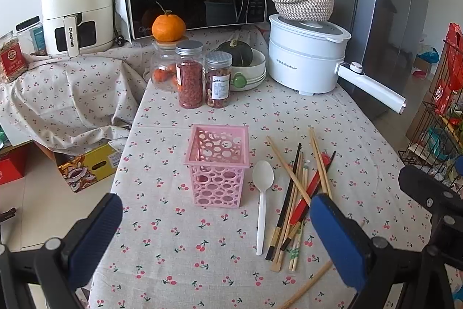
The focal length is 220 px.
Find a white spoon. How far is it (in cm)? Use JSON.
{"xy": [262, 170], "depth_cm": 36.3}
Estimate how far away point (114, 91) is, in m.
0.624
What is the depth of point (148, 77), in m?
0.678
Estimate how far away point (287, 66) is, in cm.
54.5
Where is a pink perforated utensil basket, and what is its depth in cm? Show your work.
Position in the image: (217, 153)
Edge pixels: (214, 206), (219, 125)
Size in the image = sqrt((219 - 214)**2 + (206 - 125)**2) = 81 px
Real size ~ 11.9 cm
Depth = focal length * real size / size in the image = 220 * 11.9 / 81 = 32.3 cm
